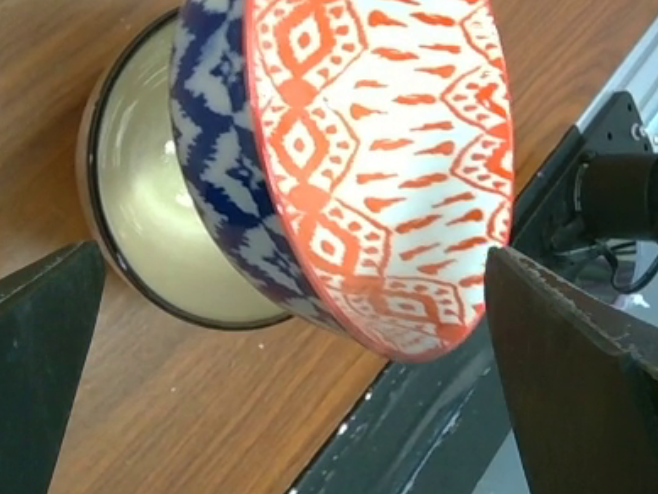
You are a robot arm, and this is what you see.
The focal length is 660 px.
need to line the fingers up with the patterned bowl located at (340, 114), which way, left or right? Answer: I'm going with right.
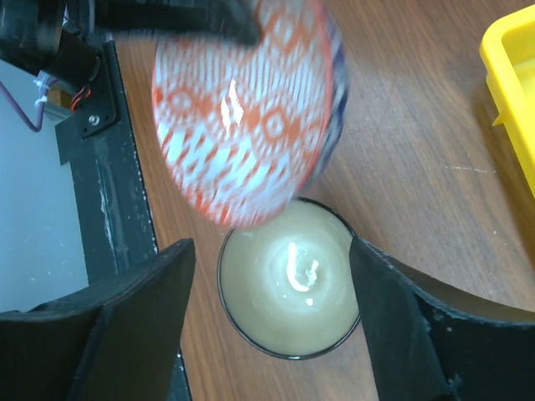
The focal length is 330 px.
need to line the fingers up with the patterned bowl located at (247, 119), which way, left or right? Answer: I'm going with left.
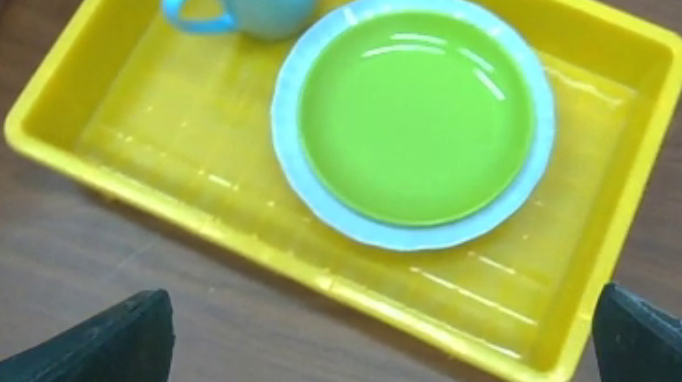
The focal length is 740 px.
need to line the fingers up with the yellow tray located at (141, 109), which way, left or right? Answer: I'm going with left.
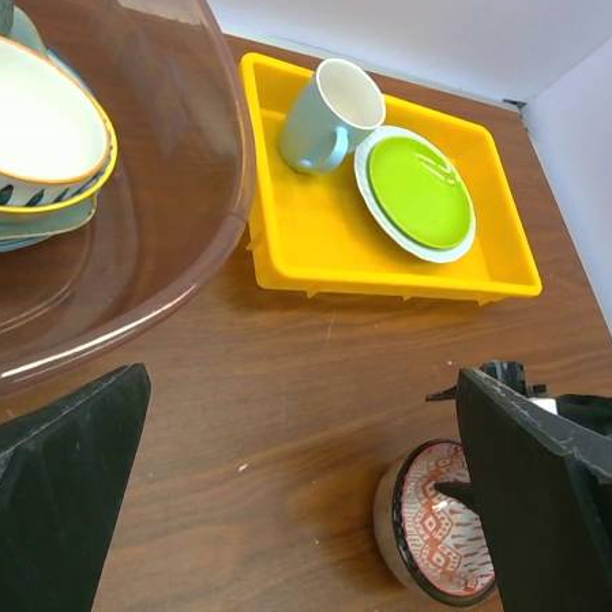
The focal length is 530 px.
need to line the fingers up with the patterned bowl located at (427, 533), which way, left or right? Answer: I'm going with right.
